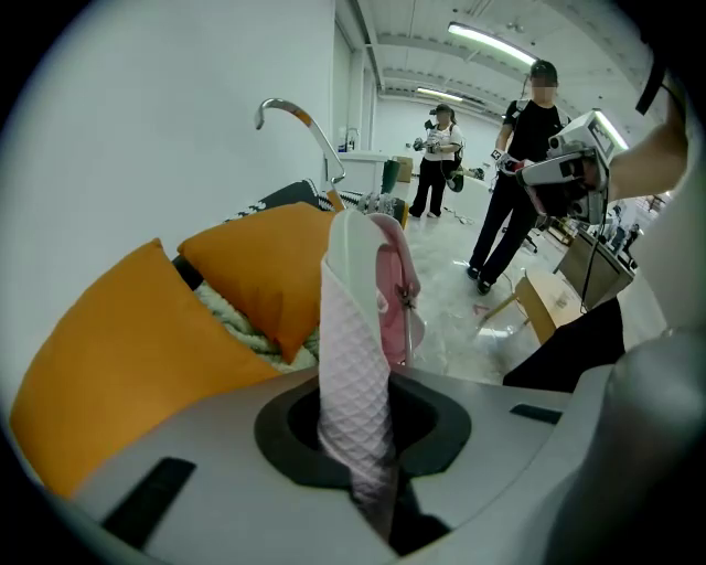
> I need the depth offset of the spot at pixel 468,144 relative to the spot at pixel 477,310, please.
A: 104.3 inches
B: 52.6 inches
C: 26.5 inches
A: 104.3 inches
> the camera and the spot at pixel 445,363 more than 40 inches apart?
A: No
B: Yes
A: No
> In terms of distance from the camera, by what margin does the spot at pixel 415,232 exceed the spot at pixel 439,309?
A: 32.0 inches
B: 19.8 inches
A: 32.0 inches
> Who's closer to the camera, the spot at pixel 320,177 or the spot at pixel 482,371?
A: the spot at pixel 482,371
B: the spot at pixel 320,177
A: the spot at pixel 482,371
